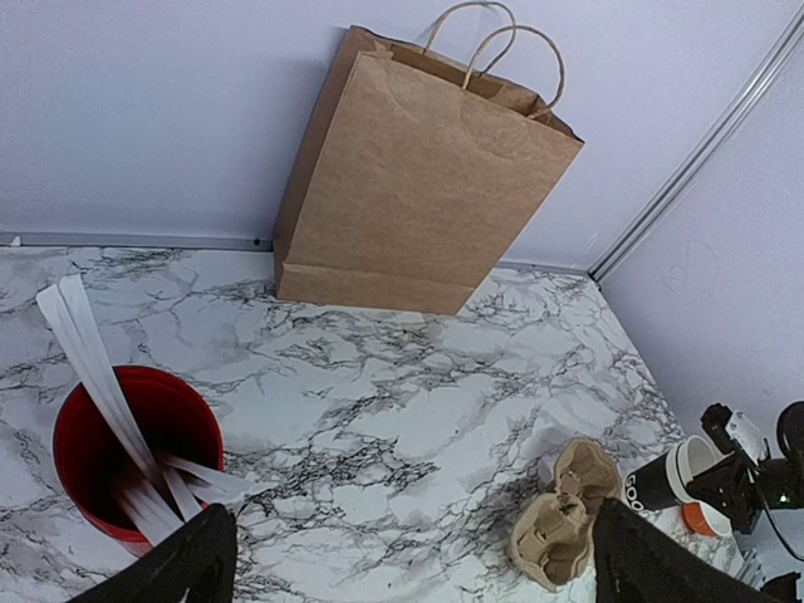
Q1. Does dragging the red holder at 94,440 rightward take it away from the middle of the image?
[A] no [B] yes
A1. [A] no

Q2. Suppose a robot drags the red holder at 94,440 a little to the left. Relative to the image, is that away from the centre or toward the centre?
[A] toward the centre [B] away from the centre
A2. [B] away from the centre

